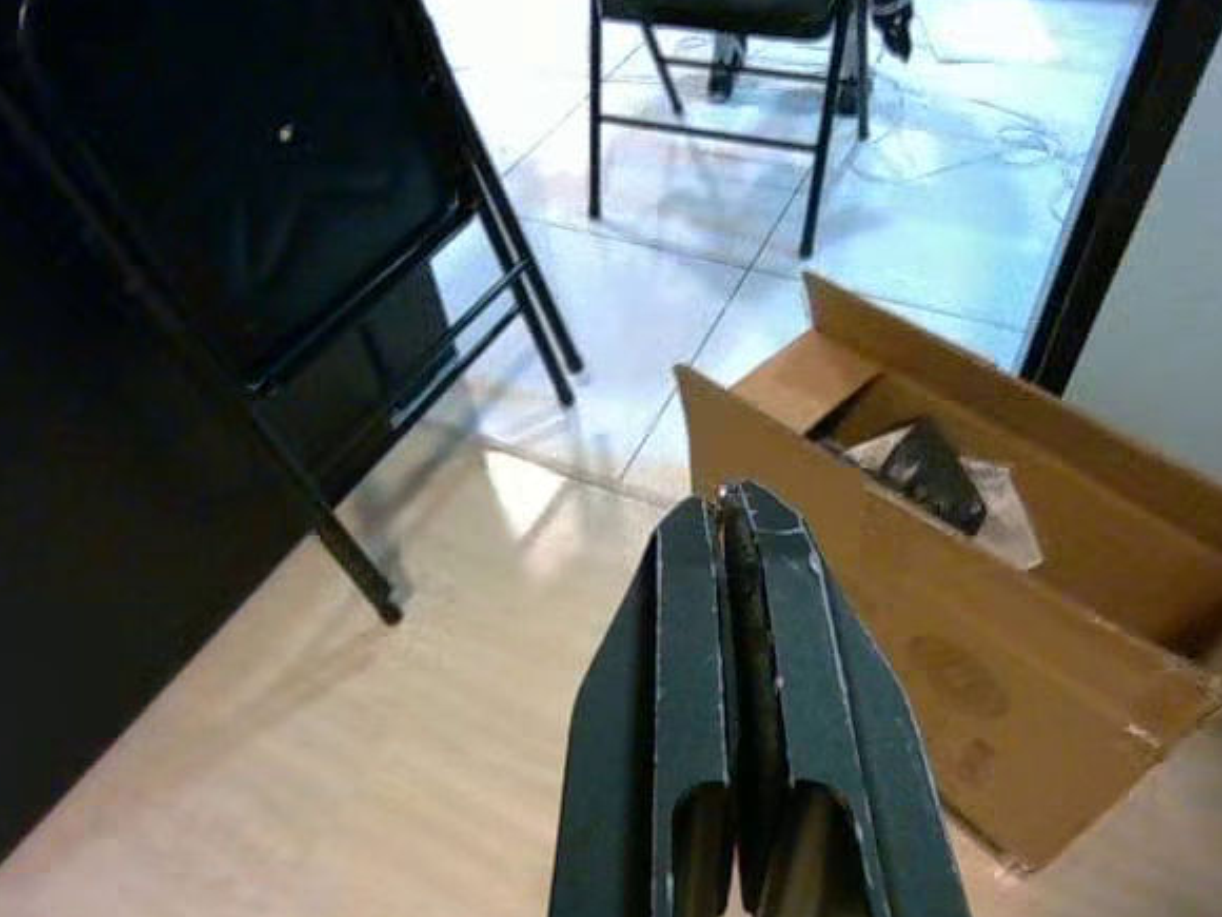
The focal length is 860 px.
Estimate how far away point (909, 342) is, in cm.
70.2
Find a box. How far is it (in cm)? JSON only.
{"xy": [1052, 677], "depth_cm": 54.5}
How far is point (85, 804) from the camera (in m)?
0.879
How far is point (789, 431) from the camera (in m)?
0.597
